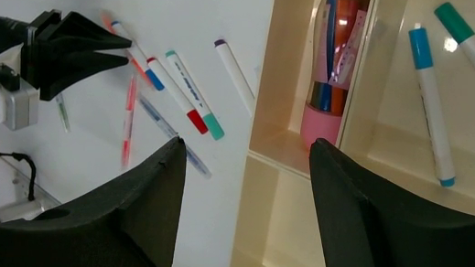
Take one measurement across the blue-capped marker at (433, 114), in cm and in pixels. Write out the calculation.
Physical size ~ 12.4 cm
Edges: (416, 25), (448, 186)
Size in pixels = sqrt((448 - 416)**2 + (186 - 25)**2) = 164 px
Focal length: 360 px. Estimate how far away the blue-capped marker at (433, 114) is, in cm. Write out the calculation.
Depth = focal length * physical size / size in pixels = 360 * 12.4 / 164 = 27.2 cm
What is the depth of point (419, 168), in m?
0.289
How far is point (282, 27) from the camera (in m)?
0.282
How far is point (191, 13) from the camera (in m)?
0.409
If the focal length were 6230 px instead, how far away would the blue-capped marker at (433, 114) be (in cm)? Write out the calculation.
Depth = focal length * physical size / size in pixels = 6230 * 12.4 / 164 = 471.0 cm
